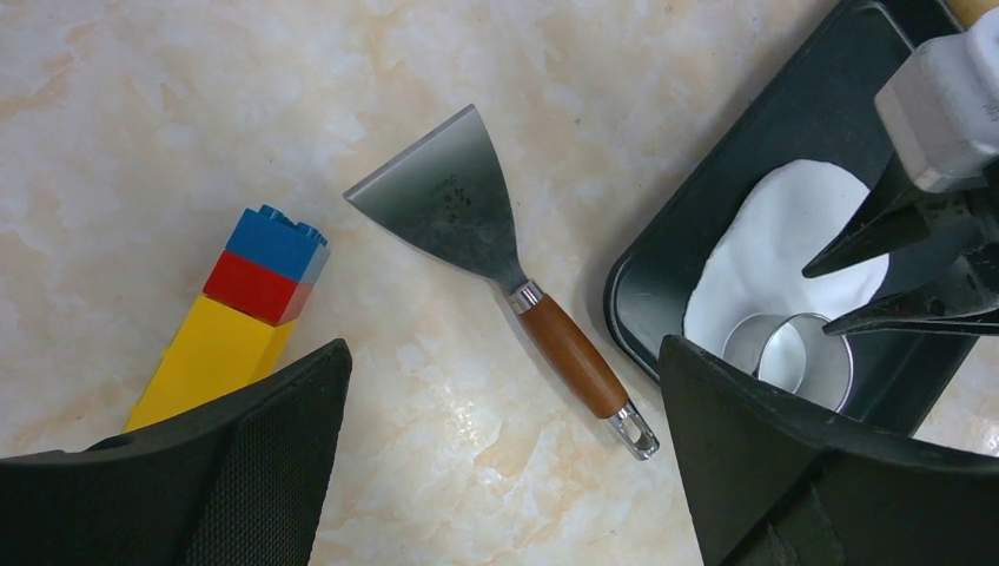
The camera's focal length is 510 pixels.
**Question:** Measuring each object's horizontal distance from the right edge of the image, which is farther, the white dough or the scraper?
**Answer:** The scraper

**Question:** If a detector's box slid from the scraper onto the white dough by mistake, did it slide left or right?
**Answer:** Right

**Question:** A puck slides from the tray at pixel column 809, row 120 horizontally toward the left border of the image. Will it go over the image's central vertical line?
**Answer:** Yes

**Question:** If paint floods the photo upward from the bottom, does the white dough stay clear of it longer than the wooden handle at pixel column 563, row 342?
**Answer:** Yes

